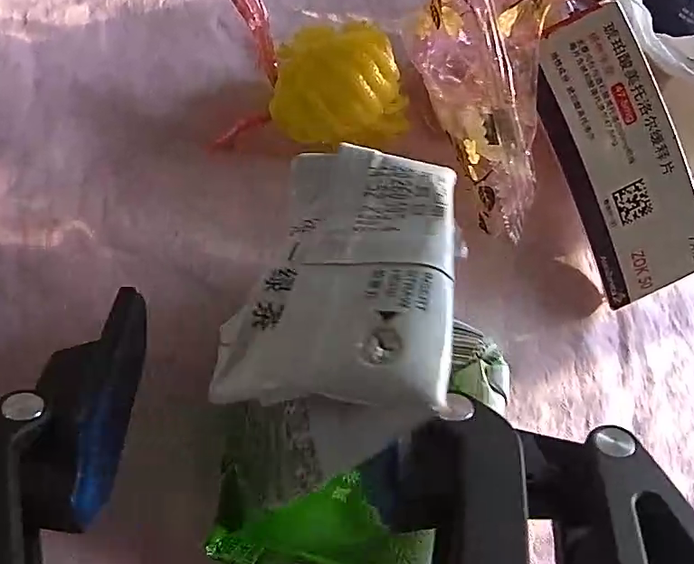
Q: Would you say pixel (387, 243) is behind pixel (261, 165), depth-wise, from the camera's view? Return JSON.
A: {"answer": false}
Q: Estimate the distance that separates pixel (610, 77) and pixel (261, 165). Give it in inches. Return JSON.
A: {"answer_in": 4.8}
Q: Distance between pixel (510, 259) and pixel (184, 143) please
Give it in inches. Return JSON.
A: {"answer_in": 4.7}
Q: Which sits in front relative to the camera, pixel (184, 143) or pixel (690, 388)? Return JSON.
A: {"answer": "pixel (184, 143)"}
